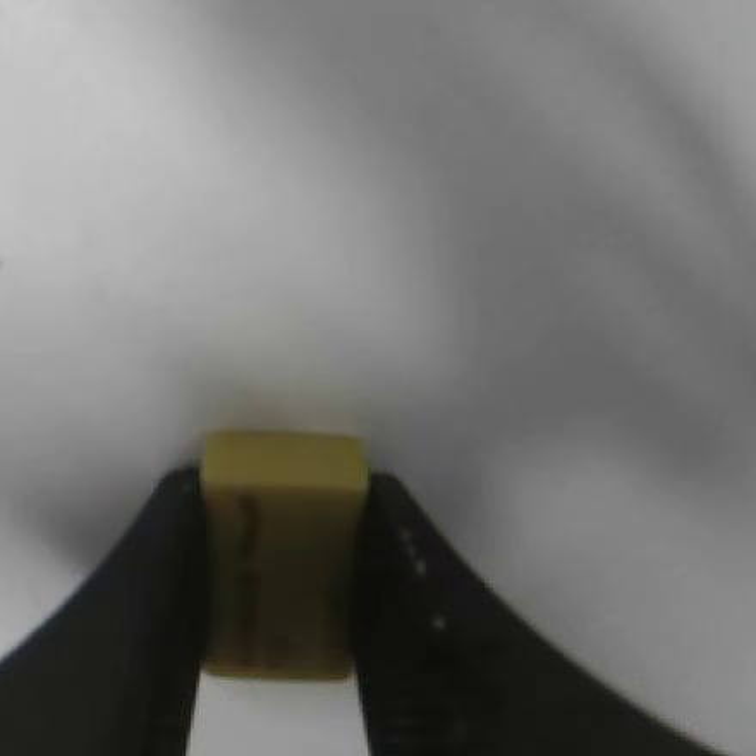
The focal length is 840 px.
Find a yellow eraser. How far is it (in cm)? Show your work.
Pixel: (282, 550)
Edges: (284, 432), (284, 679)
Apparent span = 679 - 432 = 247 px
Physical span ~ 3.4 cm
Depth = focal length * physical span / apparent span = 840 * 3.4 / 247 = 11.6 cm
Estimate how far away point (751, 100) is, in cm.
9.6
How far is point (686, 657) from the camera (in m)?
0.130
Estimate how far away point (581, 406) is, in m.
0.112
